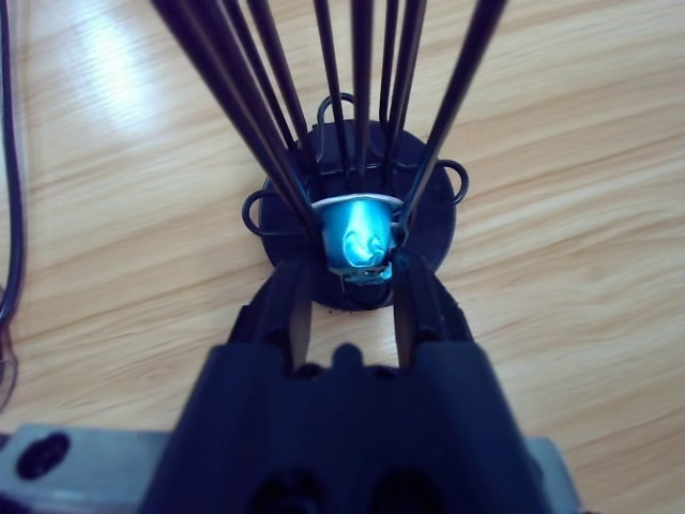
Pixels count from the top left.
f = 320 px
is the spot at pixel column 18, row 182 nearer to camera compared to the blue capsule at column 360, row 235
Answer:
no
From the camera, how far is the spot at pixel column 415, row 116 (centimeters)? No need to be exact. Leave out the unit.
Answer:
19
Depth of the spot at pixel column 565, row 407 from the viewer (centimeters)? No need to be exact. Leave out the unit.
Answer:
17
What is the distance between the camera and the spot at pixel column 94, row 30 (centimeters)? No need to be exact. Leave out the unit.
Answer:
21
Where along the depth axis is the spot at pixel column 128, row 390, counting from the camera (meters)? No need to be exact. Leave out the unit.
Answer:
0.18
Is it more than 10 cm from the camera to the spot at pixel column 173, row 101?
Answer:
yes
